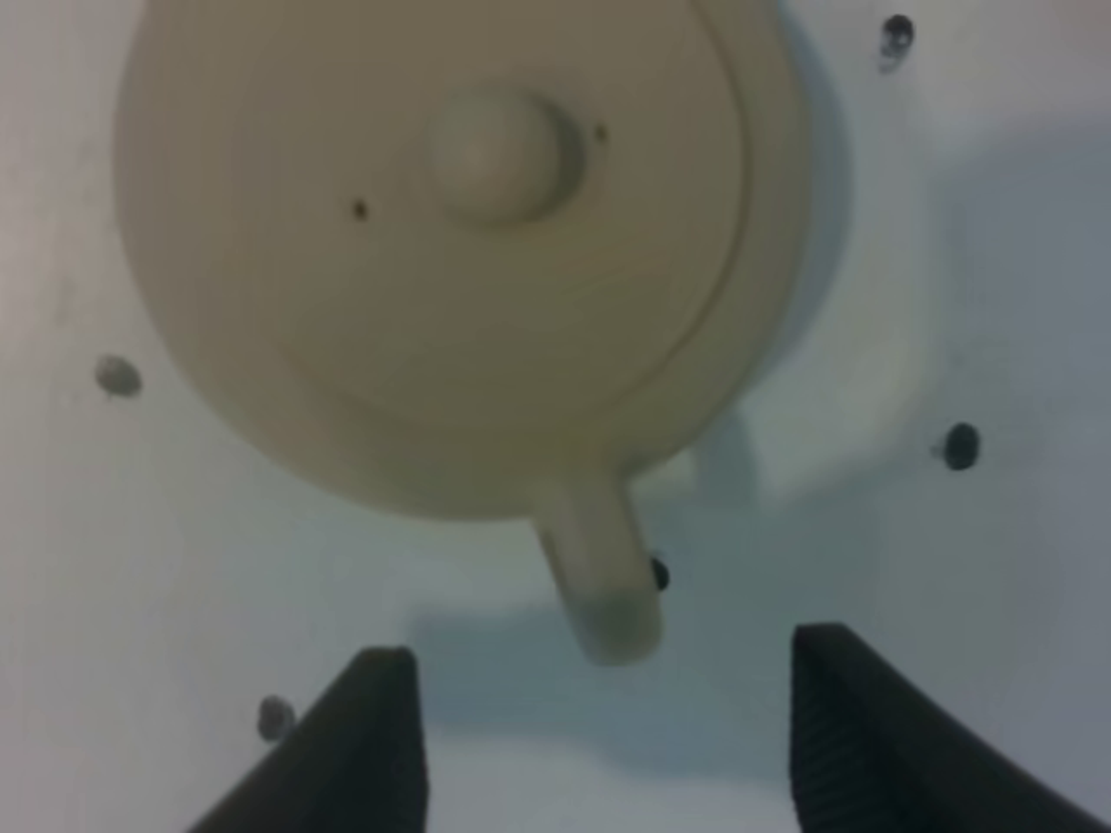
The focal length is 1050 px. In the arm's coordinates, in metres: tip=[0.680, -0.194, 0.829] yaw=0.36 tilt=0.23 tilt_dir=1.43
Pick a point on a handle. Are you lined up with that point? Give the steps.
Handle: at (599, 582)
Going straight down, the gripper lands at: (563, 636)
Error right in the image: about 0.005 m
Error up in the image: about 0.008 m
Image right, in the arm's axes = (cos(yaw), sin(yaw)) = (cos(0.36), sin(0.36)) = (0.936, 0.352)
Image up, in the arm's axes = (-sin(yaw), cos(yaw)) = (-0.352, 0.936)
Move = error right * image right + error up * image up = 0.005 * (0.936, 0.352) + 0.008 * (-0.352, 0.936) = (0.002, 0.009) m
New position = tip + move = (0.680, -0.194) + (0.002, 0.009) = (0.682, -0.185) m
Distance to move = sqrt(0.002^2 + 0.009^2) = 0.009 m
Lined up (within 0.02 m)? 0.009 < 0.02, so yes
